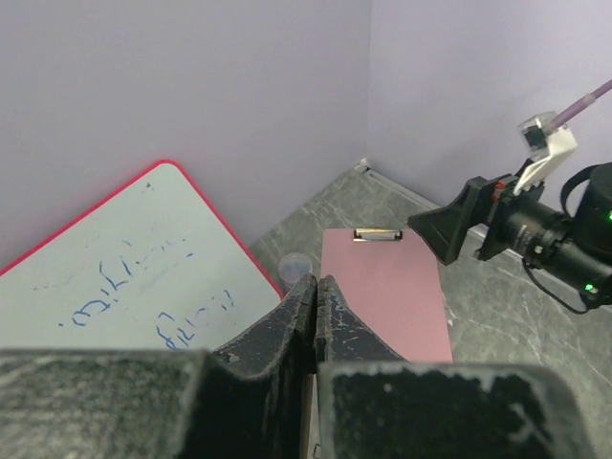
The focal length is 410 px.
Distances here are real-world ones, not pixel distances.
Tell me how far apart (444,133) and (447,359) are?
41.7 centimetres

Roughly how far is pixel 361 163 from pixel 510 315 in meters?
0.473

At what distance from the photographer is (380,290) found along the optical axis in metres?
0.735

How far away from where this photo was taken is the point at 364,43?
0.773 m

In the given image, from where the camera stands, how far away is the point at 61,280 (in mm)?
523

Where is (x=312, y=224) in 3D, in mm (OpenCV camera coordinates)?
(14, -11, 853)

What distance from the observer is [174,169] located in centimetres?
59.7

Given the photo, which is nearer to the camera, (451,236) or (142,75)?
(451,236)

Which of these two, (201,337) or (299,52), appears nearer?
(201,337)

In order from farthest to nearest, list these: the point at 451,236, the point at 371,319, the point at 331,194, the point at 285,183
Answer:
the point at 331,194 → the point at 285,183 → the point at 371,319 → the point at 451,236

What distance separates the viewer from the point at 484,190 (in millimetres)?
381

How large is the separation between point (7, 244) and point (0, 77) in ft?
0.628

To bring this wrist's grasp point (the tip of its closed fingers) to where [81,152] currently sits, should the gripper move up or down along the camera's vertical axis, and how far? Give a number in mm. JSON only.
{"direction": "up", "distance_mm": 110}

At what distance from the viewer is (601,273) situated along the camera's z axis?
1.123ft

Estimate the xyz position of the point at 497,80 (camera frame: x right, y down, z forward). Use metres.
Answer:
(0.309, -0.240, 0.643)

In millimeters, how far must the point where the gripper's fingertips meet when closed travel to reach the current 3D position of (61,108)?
449

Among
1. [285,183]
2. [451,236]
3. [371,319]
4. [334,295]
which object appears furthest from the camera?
[285,183]

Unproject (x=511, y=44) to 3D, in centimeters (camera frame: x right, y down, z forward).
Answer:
(30.8, -27.8, 59.6)

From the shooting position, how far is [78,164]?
0.516m

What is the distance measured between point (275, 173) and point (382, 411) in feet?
2.507

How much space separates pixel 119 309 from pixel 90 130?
228mm

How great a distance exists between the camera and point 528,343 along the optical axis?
645mm

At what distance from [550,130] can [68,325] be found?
1.906ft

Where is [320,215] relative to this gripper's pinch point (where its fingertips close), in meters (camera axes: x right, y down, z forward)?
(0.028, -0.047, 0.718)

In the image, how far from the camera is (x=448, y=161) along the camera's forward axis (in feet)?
2.654

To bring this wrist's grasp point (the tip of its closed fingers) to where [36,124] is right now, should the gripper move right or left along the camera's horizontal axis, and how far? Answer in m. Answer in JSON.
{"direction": "left", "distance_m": 0.294}
